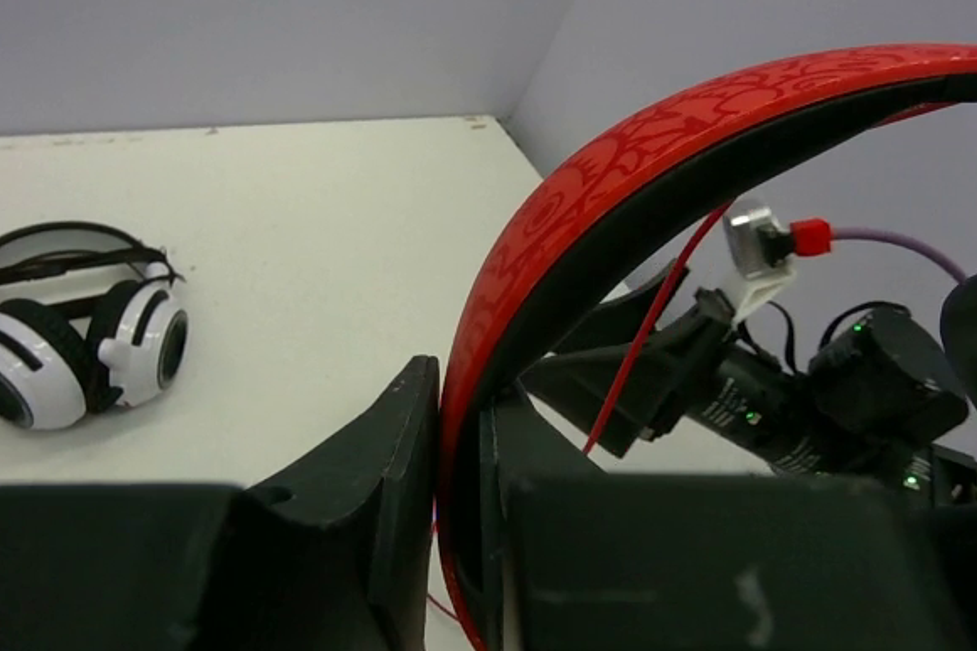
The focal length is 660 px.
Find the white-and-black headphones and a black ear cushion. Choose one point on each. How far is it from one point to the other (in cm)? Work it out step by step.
White-and-black headphones: at (44, 375), depth ≈ 44.4 cm
Black ear cushion: at (48, 322), depth ≈ 45.5 cm
Difference across the image ≈ 3.6 cm
Depth difference = 45.5 − 44.4 = 1.1 cm
Total distance = √(difference across the image² + depth difference²) = √(3.6² + 1.1²) = 3.8 cm
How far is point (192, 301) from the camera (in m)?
0.624
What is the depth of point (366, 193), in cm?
81.9
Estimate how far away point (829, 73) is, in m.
0.100
